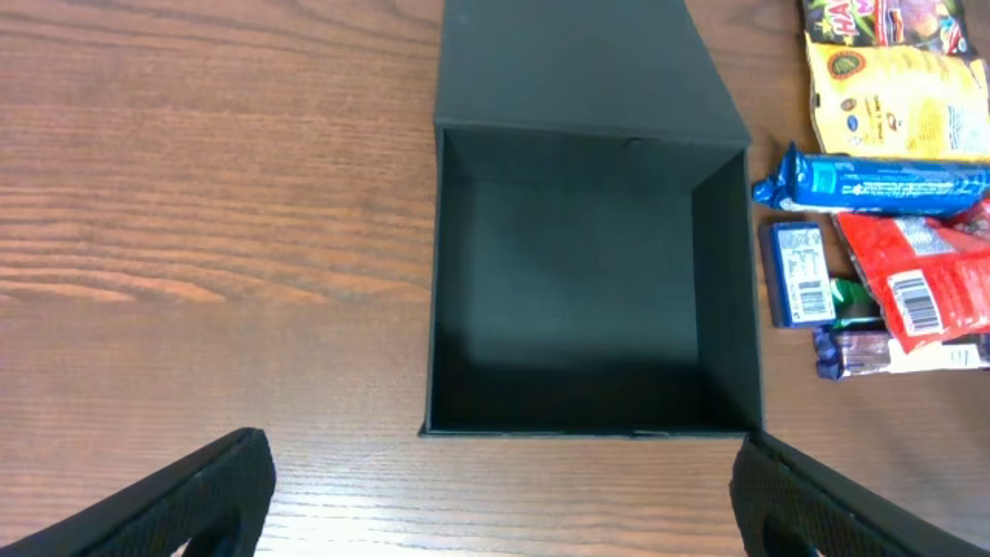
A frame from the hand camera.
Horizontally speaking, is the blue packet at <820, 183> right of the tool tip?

yep

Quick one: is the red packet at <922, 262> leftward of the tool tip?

nope

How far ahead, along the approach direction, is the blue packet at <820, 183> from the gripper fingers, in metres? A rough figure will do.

0.28 m forward.

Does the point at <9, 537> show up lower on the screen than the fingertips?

Yep.

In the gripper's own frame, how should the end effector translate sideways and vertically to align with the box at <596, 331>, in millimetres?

Move the gripper 71 mm right and 123 mm down.

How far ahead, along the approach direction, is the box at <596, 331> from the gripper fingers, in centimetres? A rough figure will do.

It's 24 cm.

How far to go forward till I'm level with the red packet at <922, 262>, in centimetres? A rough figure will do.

25 cm forward.

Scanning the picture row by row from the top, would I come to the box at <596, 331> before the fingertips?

Yep.

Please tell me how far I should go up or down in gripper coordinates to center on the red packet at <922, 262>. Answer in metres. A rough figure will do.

It's 0.07 m down in the gripper's frame.

